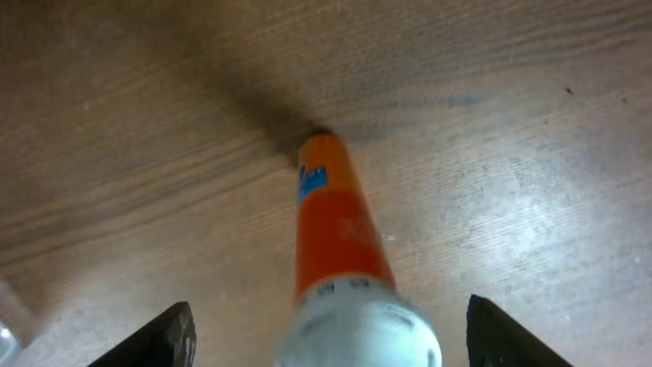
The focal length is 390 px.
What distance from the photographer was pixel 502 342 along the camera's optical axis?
0.252 ft

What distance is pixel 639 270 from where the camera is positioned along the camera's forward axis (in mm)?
243

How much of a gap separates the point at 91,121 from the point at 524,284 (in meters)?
0.26

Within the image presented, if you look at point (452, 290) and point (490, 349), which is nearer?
point (490, 349)

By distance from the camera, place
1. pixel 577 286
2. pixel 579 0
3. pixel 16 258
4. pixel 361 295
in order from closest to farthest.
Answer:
pixel 361 295 → pixel 579 0 → pixel 16 258 → pixel 577 286

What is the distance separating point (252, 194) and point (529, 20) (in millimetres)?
161

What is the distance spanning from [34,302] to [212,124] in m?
0.16

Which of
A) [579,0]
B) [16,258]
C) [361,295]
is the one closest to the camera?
[361,295]

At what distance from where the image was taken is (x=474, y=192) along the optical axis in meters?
0.22

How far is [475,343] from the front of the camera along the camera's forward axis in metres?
0.09

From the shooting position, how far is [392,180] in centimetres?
21.1

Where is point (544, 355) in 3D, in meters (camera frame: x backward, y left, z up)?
(-0.069, -0.038, -0.030)

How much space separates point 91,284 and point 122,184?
71 millimetres

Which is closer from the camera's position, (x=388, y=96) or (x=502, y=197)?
(x=388, y=96)

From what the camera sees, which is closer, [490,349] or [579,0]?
[490,349]

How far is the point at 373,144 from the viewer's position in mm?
203

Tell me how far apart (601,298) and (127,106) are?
30.0 centimetres

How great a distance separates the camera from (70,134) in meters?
0.19

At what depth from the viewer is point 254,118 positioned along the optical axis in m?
0.19

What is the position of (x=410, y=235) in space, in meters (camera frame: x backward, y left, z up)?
(-0.225, -0.048, -0.030)

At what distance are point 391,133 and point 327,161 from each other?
0.05 meters

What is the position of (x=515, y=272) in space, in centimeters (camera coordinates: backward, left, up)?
(-23.8, -11.5, -5.4)

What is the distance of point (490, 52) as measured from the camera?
188 millimetres
